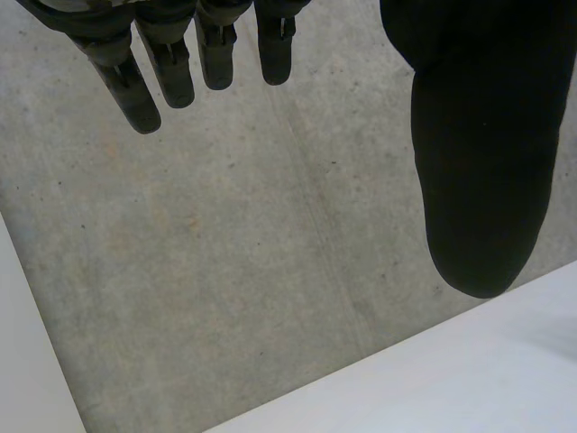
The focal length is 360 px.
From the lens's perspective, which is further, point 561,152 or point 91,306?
point 561,152

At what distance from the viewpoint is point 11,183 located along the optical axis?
65.7cm

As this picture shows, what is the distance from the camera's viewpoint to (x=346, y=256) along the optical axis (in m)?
0.774

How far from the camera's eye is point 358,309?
2.548 ft

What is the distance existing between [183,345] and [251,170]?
0.382 m

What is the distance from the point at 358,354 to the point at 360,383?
92 mm

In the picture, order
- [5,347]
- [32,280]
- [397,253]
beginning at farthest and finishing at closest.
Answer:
[397,253], [32,280], [5,347]

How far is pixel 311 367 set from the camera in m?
0.756

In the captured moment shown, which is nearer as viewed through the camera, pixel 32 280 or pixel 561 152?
pixel 32 280

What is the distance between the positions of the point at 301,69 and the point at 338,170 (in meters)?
0.232

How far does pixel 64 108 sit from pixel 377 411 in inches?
31.26

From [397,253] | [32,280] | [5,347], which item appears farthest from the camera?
[397,253]

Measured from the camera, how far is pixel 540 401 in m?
0.487

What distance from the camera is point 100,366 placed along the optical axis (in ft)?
2.239

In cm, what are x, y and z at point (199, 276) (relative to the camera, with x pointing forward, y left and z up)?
(71.8, 18.2, -11.6)

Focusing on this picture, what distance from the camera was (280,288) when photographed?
74.7cm

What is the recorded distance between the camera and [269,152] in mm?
747

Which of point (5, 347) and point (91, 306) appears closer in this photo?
point (5, 347)

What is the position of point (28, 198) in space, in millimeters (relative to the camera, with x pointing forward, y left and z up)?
(663, 493, 41)

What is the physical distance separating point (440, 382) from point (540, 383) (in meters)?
0.145

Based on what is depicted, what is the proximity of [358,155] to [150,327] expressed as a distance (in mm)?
564

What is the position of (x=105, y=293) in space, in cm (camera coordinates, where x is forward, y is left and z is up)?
(68.6, 35.9, -14.5)

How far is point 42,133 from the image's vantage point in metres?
0.667
